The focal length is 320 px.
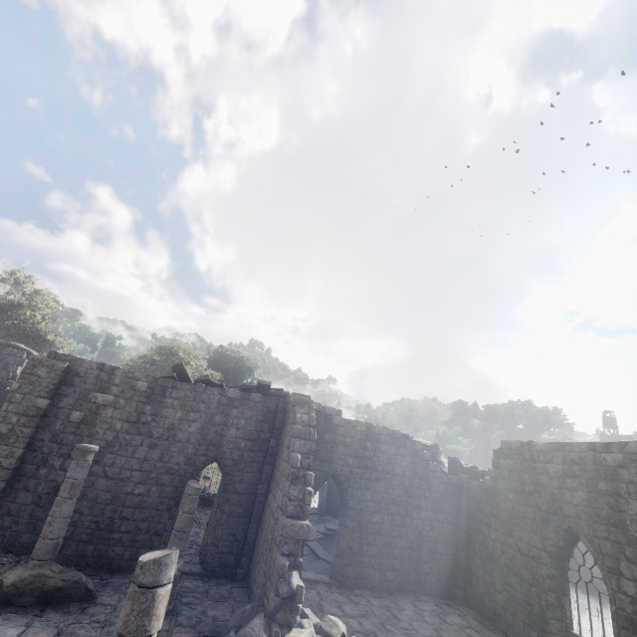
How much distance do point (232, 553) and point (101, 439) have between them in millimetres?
6837

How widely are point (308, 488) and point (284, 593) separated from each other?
2362mm

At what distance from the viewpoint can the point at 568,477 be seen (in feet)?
36.5

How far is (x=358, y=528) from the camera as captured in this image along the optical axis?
14039 millimetres

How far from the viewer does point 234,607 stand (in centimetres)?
1013

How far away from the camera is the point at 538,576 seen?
11.3 meters

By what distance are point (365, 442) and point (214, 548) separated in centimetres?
757

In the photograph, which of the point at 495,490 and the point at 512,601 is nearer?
the point at 512,601

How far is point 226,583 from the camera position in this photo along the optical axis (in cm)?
1159

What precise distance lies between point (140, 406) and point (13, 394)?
4.32m

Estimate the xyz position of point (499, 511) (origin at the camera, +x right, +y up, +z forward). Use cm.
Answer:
(767, -817, 1352)

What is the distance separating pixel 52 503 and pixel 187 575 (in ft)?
18.3

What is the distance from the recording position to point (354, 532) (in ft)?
45.7

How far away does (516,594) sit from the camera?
38.9 ft

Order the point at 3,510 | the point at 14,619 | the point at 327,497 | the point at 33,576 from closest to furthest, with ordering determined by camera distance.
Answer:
the point at 14,619, the point at 33,576, the point at 3,510, the point at 327,497

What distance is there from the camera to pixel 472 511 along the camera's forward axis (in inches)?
586

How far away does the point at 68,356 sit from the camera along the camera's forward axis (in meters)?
13.1

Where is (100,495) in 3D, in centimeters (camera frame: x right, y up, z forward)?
(-822, -665, 1198)

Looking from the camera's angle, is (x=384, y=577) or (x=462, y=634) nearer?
(x=462, y=634)

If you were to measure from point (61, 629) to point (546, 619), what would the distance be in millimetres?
14461

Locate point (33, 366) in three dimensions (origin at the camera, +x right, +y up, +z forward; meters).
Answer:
(-11.07, -1.87, 12.36)

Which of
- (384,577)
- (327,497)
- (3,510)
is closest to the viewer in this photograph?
(3,510)

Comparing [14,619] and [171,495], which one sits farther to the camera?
[171,495]
